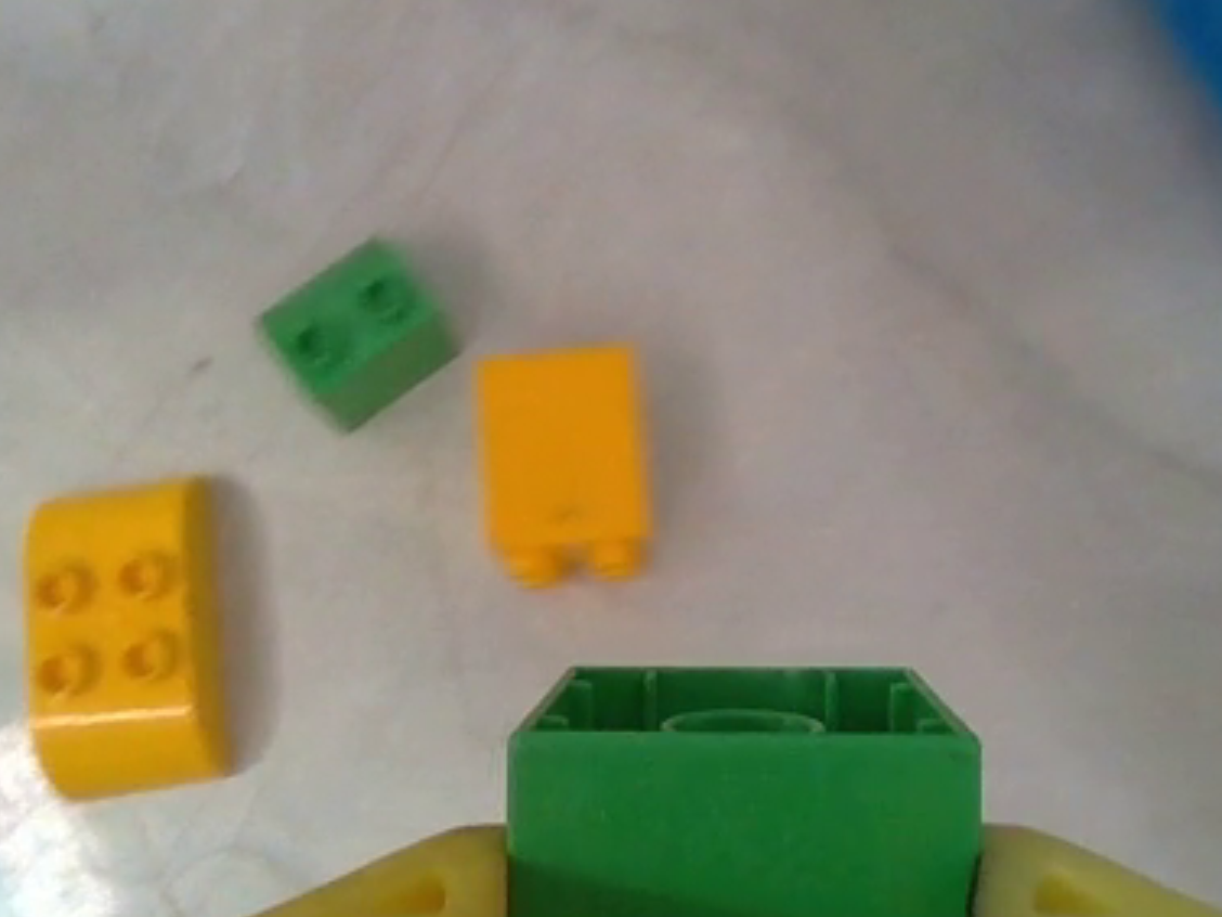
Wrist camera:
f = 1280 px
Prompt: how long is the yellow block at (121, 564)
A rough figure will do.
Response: 2 inches

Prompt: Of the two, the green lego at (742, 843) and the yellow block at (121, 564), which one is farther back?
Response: The yellow block

